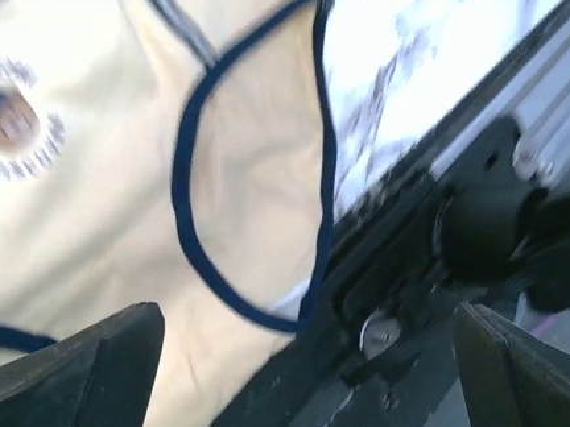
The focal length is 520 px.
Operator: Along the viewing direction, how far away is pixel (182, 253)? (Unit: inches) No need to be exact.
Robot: Somewhere near 9 in.
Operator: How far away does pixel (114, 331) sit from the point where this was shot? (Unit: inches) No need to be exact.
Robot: Pixel (114, 331) sits about 5 in away.
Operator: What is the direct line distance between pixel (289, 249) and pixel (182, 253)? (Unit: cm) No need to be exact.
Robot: Just about 6 cm.
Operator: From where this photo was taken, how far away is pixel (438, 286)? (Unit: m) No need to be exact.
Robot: Roughly 0.31 m.
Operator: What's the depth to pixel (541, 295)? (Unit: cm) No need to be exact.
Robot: Roughly 24 cm from the viewpoint.
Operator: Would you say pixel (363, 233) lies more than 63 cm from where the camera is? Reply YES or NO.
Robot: NO.
